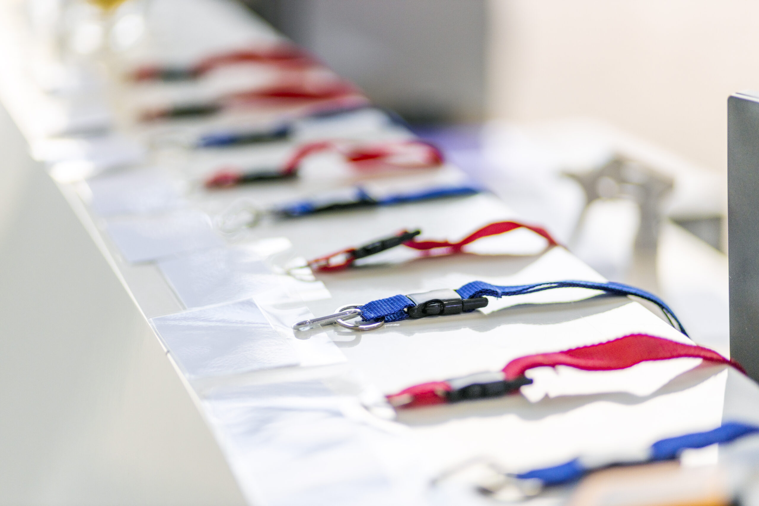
Question: Straight-line distance, the blue lanyard at x=463, y=302 to the red lanyard attachment clip at x=360, y=252?
A) 1.8 centimeters
B) 9.6 centimeters
C) 3.1 centimeters
D) 5.5 centimeters
Answer: B

Question: whats closer to the camera the black plastic buckle at x=483, y=386 or the plastic card sleeve at x=231, y=276
A) the black plastic buckle
B) the plastic card sleeve
Answer: A

Question: Along the viewing direction, how far away is the red lanyard at x=569, y=358?
A) 63.2 centimeters
B) 30.7 centimeters
Answer: A

Question: Camera-to-blue lanyard at x=463, y=302 range?
A) 39.8 centimeters
B) 69.4 centimeters
Answer: B

Question: Whats the length of the metal clip at x=340, y=320
A) 4.9 centimeters
B) 9.8 centimeters
C) 2.5 centimeters
Answer: A

